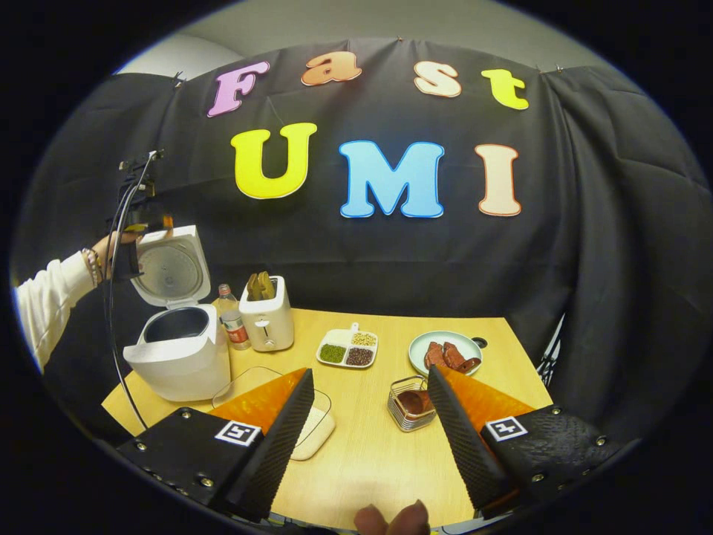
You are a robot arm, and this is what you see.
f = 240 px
the white toaster @ x=267, y=321 distance from viewpoint: 0.577 metres
depth order the surface at x=402, y=350 vs the white rice cooker @ x=177, y=361 - farther: the surface at x=402, y=350
the surface at x=463, y=263 observed depth: 0.787 metres
further back: the small bottle @ x=232, y=325 or the surface at x=363, y=125: the surface at x=363, y=125
farthest of the surface at x=220, y=241 and the surface at x=367, y=345: the surface at x=220, y=241
d_depth(the surface at x=402, y=140, the surface at x=224, y=313): 0.106 metres
